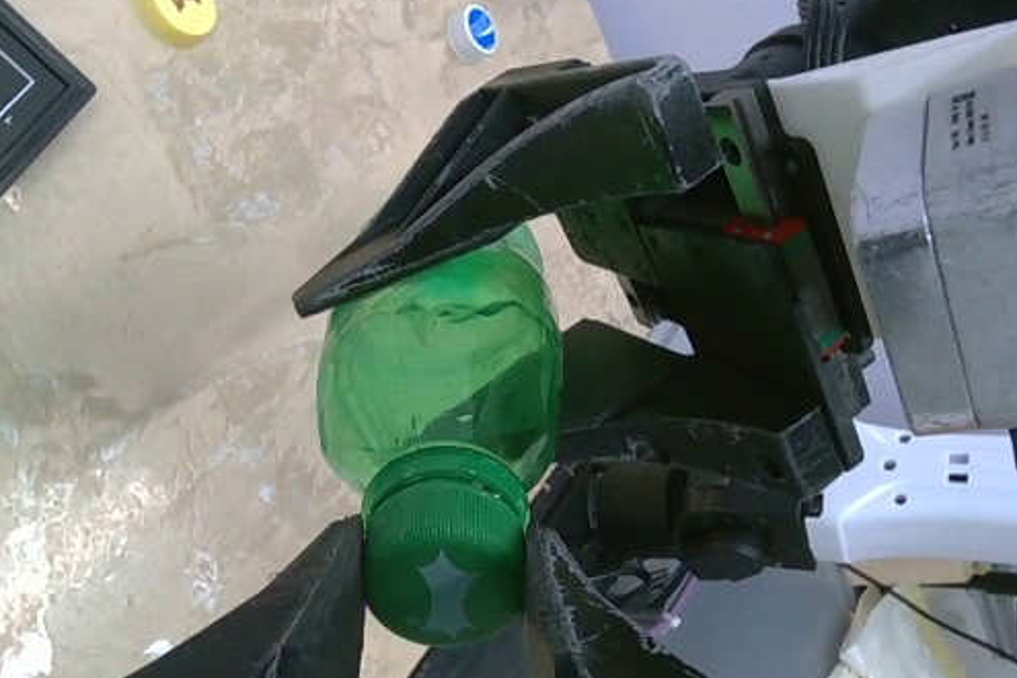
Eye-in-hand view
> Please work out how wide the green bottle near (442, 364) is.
Best guess: 2.0 in.
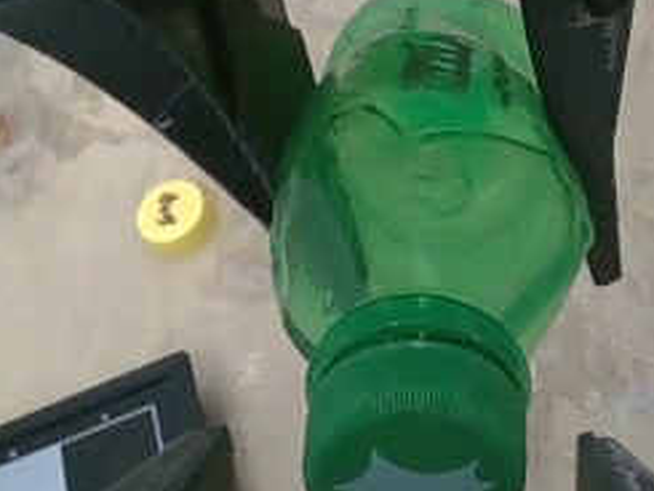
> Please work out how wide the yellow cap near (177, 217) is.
Best guess: 1.1 in.
